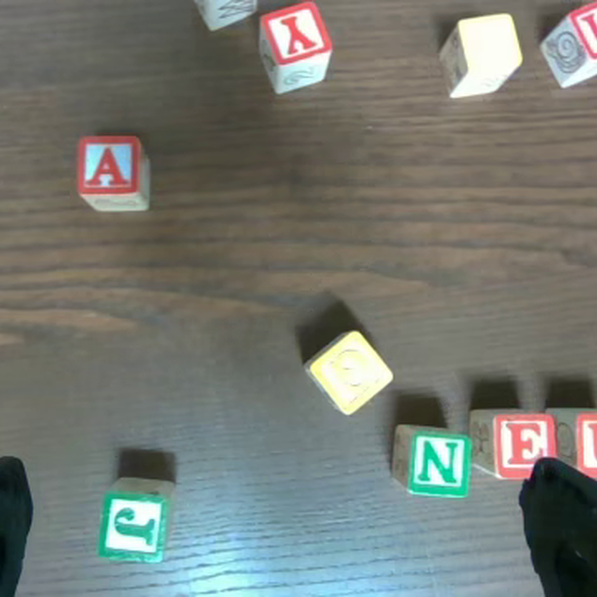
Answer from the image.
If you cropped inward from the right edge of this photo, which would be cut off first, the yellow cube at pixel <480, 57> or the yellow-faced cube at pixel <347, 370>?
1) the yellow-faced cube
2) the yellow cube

2) the yellow cube

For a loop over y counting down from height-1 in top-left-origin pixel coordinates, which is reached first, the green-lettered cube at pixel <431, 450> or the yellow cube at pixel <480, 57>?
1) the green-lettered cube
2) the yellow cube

1) the green-lettered cube

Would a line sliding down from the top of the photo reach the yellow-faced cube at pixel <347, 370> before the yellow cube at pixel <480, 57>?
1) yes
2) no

2) no

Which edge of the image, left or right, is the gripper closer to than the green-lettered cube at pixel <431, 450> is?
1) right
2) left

2) left

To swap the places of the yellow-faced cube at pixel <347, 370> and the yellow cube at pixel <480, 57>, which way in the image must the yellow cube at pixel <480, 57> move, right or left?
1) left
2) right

1) left

